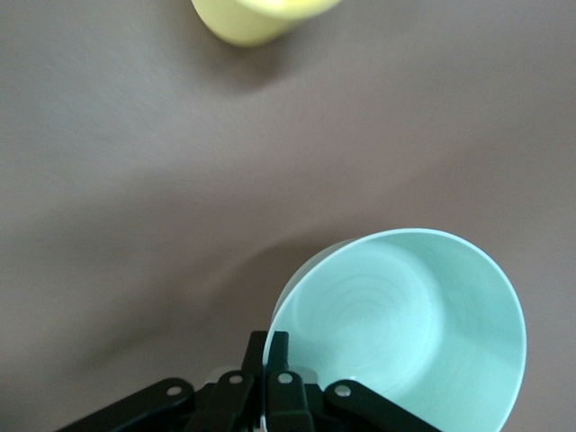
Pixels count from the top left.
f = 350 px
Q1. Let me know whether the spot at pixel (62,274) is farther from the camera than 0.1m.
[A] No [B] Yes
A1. B

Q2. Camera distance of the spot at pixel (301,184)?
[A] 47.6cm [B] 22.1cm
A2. B

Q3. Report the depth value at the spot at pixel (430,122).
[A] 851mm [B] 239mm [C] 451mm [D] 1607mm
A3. B

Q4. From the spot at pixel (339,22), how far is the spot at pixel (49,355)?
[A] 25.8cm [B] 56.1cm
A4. A

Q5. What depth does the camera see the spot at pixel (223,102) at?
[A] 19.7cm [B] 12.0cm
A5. A

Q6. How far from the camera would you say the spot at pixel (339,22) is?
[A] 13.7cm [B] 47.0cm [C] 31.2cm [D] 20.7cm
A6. D

